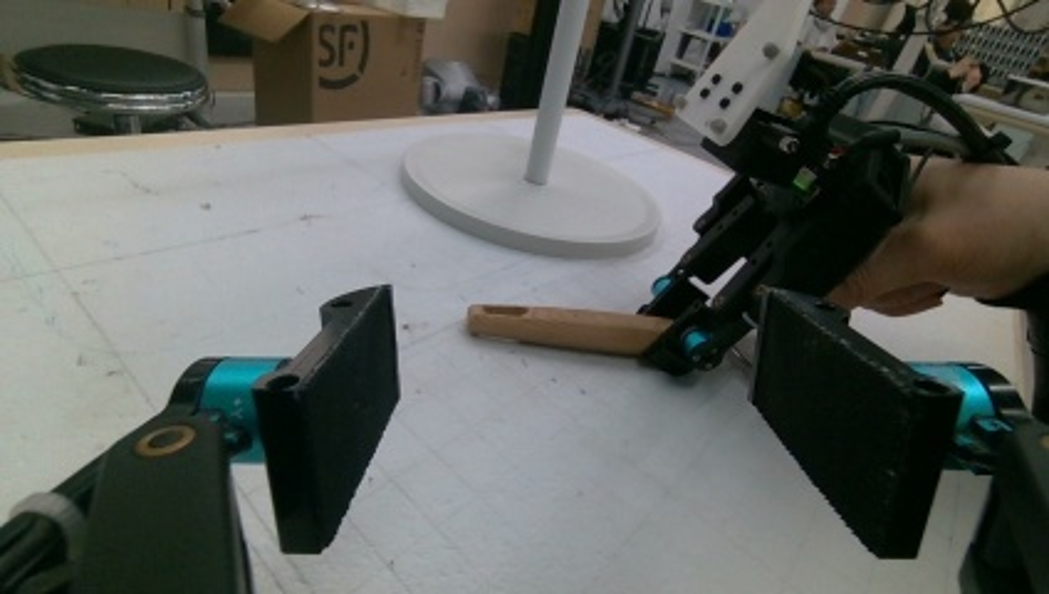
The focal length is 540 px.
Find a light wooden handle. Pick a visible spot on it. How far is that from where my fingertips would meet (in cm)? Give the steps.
Where the fingertips would meet: pixel (570, 332), depth ~ 11.4 cm
Light wooden handle: pixel (562, 327), depth ~ 26.9 cm
Ahead = object depth - fingertip depth = 26.9 - 11.4 = 15.5 cm
Right of the fingertips ~ 0.9 cm
Down from the fingertips ~ 0.8 cm
Distance = sqrt(ahead**2 + right**2 + down**2) = sqrt(15.5**2 + 0.9**2 + 0.8**2) = 15.5 cm
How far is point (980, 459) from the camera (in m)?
0.069
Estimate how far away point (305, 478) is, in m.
0.071
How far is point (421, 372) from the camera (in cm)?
23.8
